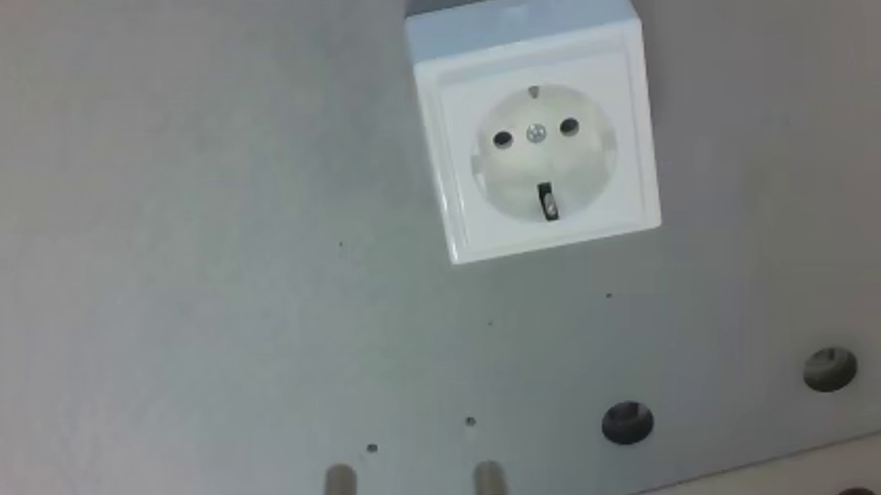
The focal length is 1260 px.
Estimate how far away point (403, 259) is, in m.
0.414
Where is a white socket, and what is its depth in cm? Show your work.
Location: (533, 78)
Edges: (426, 139), (647, 100)
Span in the image = √((647 − 426)² + (139 − 100)²) = 224 px
Physical span ≈ 6.0 cm
Distance = focal length × physical span / span in the image = 1260 × 6.0 / 224 = 33.8 cm
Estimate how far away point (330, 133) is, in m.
0.394
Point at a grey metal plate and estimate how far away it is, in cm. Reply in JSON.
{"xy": [80, 256], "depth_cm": 41.1}
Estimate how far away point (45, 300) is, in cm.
41.8
